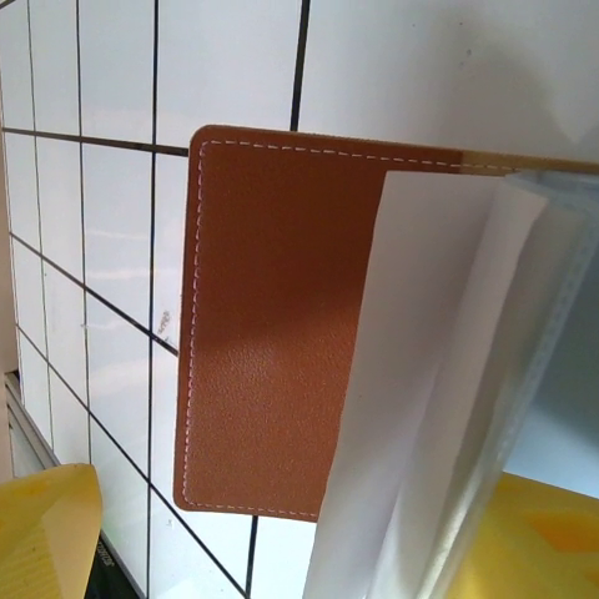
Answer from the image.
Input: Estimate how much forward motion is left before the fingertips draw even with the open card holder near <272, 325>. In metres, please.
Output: 0.03 m.
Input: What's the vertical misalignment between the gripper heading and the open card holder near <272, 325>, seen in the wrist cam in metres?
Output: Up 0.02 m.
